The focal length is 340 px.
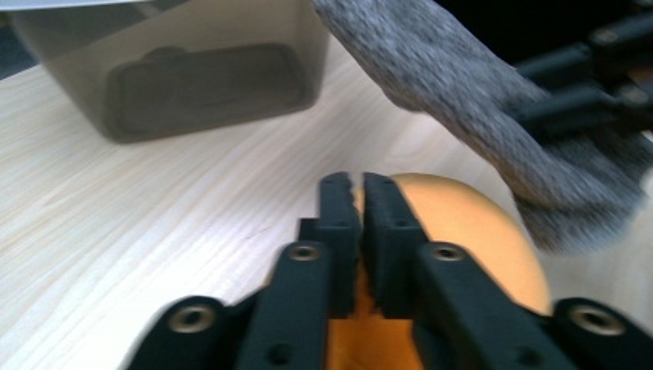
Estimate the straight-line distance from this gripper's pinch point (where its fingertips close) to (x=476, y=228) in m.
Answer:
0.044

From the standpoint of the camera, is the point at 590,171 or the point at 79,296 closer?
the point at 590,171

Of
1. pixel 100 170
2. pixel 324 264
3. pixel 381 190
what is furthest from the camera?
pixel 100 170

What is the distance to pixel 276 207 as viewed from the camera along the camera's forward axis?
0.834 ft

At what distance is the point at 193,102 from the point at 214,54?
0.154 feet

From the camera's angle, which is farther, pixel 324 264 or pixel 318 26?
pixel 318 26

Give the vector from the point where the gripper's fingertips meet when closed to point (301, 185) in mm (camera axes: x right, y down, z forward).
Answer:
(-30, -7, 154)

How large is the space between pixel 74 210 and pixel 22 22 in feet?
0.403

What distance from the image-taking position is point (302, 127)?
0.307 m

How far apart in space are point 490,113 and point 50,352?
259 millimetres

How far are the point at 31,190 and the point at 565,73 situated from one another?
34.8 centimetres

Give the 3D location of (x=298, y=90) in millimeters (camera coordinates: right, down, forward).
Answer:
(-26, -87, 306)

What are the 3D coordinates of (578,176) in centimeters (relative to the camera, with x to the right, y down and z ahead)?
(10.3, -0.4, 13.5)

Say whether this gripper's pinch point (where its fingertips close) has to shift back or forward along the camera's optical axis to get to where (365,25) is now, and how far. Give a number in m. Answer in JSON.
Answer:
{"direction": "forward", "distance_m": 0.021}

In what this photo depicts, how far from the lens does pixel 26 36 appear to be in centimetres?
19.4

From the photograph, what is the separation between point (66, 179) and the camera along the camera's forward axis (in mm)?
256

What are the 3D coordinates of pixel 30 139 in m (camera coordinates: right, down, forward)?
(-0.248, -0.038, 0.278)

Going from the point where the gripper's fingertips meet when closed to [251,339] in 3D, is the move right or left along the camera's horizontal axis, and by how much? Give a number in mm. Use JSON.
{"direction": "left", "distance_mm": 21}

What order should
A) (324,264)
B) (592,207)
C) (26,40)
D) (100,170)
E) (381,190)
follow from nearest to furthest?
(324,264) < (381,190) < (592,207) < (26,40) < (100,170)

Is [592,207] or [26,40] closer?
[592,207]

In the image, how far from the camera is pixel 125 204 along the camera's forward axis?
24.6cm

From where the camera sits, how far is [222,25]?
0.733 ft

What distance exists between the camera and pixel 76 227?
0.233m

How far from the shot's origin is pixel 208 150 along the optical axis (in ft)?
0.928

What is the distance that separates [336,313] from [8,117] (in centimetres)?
36.1

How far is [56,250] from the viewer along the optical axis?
0.728 feet

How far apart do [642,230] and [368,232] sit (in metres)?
0.293
